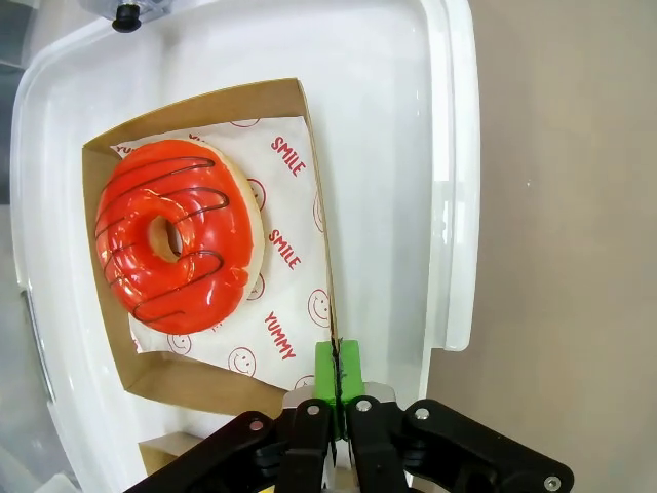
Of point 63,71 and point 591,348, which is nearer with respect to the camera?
point 591,348

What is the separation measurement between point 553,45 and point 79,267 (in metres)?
0.310

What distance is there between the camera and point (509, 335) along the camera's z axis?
0.161m

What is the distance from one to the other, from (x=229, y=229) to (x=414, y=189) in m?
0.080

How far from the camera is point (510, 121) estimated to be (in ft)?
0.482

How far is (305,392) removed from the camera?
0.117m

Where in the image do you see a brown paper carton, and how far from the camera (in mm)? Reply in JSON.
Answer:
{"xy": [221, 375], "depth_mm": 190}

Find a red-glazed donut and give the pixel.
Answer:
(175, 247)

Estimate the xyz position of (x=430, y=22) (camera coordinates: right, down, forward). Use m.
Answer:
(0.042, -0.094, 0.128)

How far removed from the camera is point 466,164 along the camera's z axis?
0.131m

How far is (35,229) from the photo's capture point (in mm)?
220

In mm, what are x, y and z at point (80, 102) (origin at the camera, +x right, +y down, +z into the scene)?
(-167, -101, 198)

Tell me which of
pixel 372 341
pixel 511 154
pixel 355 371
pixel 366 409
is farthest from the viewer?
pixel 372 341

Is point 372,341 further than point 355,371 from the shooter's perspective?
Yes

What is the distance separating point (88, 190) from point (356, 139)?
0.458ft

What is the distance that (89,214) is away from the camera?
16.8 centimetres

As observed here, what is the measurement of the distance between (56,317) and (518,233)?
0.312 meters

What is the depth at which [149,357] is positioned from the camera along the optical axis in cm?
19.8

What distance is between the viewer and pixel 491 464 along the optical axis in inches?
2.94
